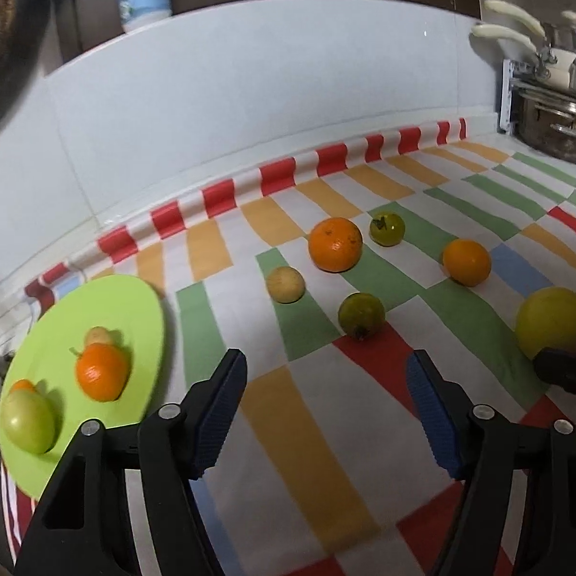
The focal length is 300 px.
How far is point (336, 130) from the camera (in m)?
0.361
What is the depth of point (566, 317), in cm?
11.8
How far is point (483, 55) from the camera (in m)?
0.385
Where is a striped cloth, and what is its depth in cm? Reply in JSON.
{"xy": [325, 481], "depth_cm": 11.8}
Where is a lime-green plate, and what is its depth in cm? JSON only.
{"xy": [122, 304], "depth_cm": 21.3}
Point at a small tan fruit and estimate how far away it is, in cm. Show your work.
Location: (285, 284)
Opposite edges: (266, 284), (305, 284)
Apparent span = 305 - 266 = 39 px
Physical span ≈ 2.7 cm
Distance = focal length * physical span / apparent span = 300 * 2.7 / 39 = 20.8 cm
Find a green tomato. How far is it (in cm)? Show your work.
Location: (386, 226)
Opposite edges: (369, 225), (405, 232)
Apparent span = sqrt((405 - 369)^2 + (232 - 225)^2) = 37 px
Physical span ≈ 3.0 cm
Distance = focal length * physical span / apparent span = 300 * 3.0 / 37 = 24.3 cm
